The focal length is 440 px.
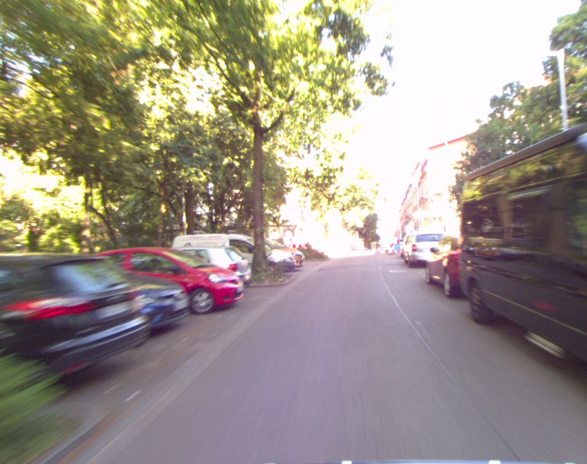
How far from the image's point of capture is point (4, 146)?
1808 cm

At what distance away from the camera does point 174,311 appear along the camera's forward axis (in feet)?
25.1

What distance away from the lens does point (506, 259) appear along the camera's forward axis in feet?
17.2

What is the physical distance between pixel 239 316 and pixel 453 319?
4584 millimetres

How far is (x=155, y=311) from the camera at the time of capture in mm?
7319

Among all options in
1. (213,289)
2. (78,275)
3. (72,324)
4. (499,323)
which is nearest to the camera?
(72,324)

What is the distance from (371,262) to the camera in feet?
72.8

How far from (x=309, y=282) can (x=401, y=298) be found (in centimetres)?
563

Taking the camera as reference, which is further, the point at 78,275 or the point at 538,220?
the point at 78,275

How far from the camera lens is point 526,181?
4905 millimetres

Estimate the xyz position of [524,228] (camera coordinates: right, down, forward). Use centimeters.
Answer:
(288, -5, 510)

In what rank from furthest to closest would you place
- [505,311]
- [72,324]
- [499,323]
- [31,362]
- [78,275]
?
[499,323], [505,311], [78,275], [72,324], [31,362]

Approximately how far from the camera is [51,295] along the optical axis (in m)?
4.56

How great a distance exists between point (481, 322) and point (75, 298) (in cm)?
543

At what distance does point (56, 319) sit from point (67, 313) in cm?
11

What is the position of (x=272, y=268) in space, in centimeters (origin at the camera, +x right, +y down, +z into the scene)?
(-65, 132, 1573)

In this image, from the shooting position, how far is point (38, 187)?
43.9 m

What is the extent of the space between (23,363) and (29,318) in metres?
0.42

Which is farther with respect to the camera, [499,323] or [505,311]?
[499,323]

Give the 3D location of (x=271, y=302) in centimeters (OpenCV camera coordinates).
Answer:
(-50, 186, 1159)

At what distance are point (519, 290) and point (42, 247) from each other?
19.6 metres

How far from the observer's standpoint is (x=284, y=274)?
15593 millimetres

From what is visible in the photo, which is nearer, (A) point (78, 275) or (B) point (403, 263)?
(A) point (78, 275)
